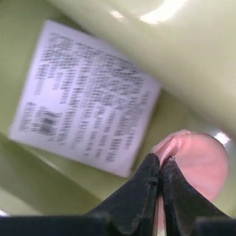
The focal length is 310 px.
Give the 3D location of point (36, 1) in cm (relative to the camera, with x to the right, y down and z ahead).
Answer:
(-5.0, -7.3, 20.4)

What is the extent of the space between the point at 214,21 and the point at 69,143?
0.416 ft

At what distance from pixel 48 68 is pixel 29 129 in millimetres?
40

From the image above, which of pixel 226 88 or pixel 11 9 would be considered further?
pixel 11 9

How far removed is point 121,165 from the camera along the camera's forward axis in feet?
0.662

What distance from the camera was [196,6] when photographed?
0.343 ft

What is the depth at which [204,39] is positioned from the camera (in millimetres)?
107

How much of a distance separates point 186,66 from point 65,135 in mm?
112

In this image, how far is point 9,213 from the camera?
0.167 meters

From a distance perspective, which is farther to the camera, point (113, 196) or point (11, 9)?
point (11, 9)

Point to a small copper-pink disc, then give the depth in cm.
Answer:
(198,163), 14.6 cm

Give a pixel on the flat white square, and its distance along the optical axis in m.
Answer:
(85, 98), 0.198 m

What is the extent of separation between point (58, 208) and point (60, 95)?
67 mm

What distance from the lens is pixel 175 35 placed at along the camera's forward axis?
0.353 ft

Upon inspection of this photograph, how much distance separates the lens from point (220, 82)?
0.358 ft

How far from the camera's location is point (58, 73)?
197 millimetres

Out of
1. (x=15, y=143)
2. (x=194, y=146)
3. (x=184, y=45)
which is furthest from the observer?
(x=15, y=143)

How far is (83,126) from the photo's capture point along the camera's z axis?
200mm

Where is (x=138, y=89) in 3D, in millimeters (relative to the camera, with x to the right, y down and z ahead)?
(13, -18, 194)
